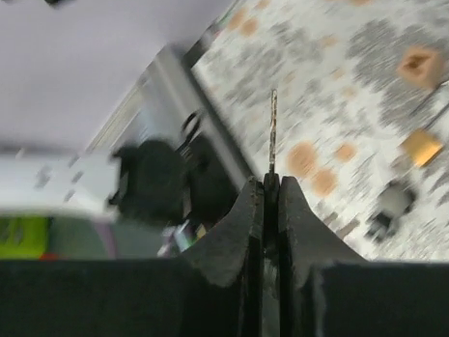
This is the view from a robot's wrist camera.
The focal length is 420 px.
Operator: Give me the width of the wooden block located at 422,62, please.
[1] 149 mm
[2] 38 mm
[3] 76 mm
[4] 293 mm
Robot: [2] 38 mm
